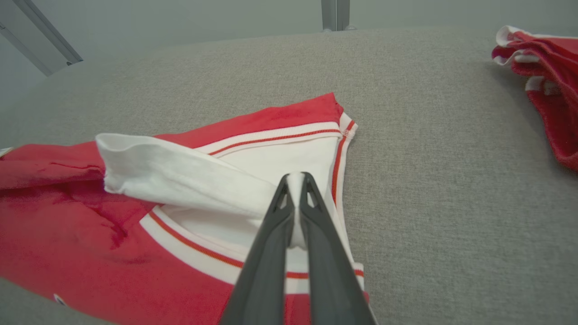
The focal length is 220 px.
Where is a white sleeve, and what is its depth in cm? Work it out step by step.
Pixel: (180, 180)
Endpoints: (176, 206), (188, 148)
Span in pixels = sqrt((188 - 176)^2 + (206 - 148)^2) = 59 px
Actual span ≈ 3.8 cm
Depth = focal length * actual span / span in pixels = 220 * 3.8 / 59 = 14.2 cm
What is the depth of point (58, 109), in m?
0.32
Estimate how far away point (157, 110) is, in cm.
26.1
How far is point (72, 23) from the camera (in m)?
0.70
